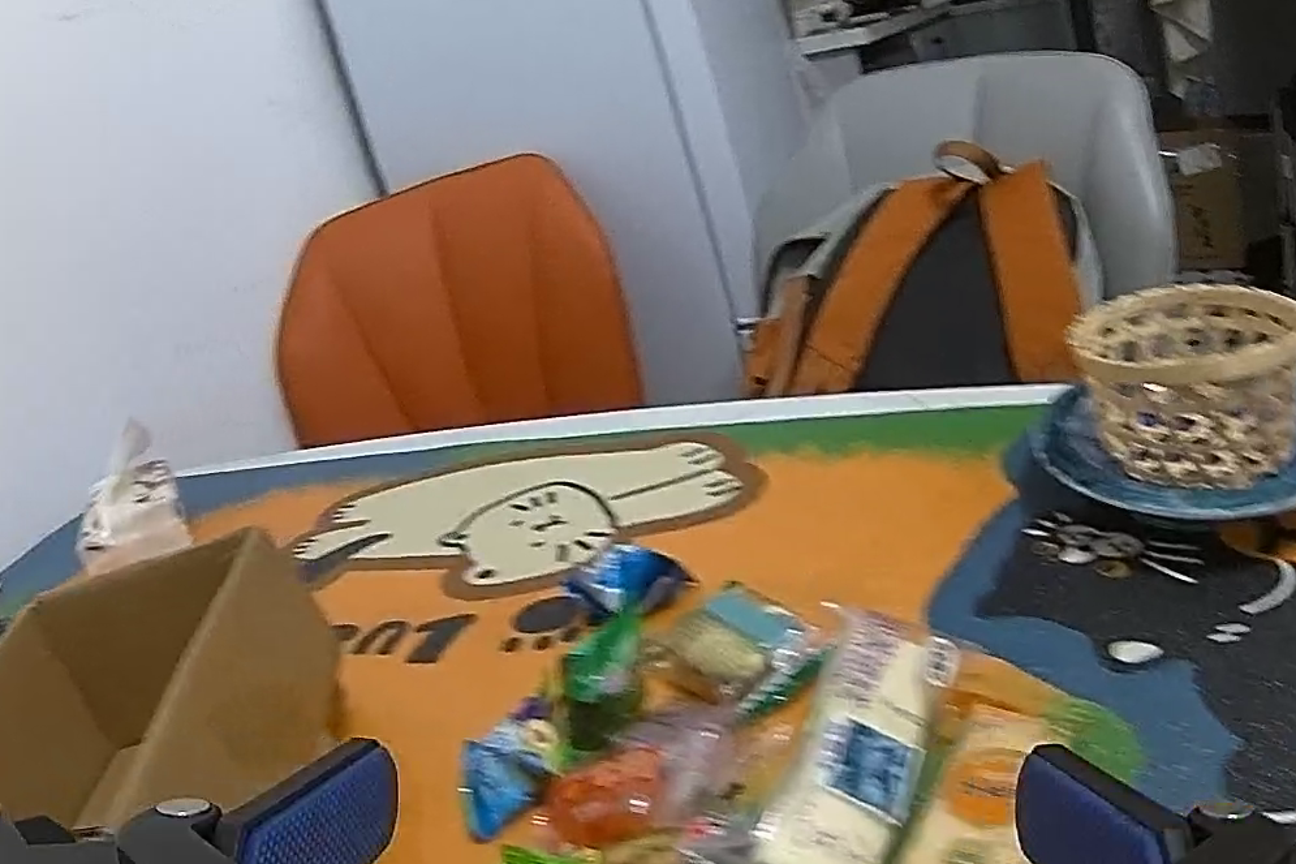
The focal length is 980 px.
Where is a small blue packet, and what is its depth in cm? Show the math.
Position in the image: (632, 576)
Edge pixels: (587, 610), (666, 555)
Span in pixels = √((666 − 587)² + (610 − 555)²) = 96 px
Real span ≈ 4.5 cm
Depth = focal length × real span ÷ span in pixels = 980 × 4.5 ÷ 96 = 45.9 cm
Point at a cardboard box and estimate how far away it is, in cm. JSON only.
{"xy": [190, 670], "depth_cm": 30.7}
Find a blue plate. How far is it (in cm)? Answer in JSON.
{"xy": [1066, 441], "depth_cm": 43.1}
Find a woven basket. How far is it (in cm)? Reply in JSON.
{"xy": [1189, 370], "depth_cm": 34.6}
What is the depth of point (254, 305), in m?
1.156
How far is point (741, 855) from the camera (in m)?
0.273
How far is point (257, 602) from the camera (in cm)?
37.0
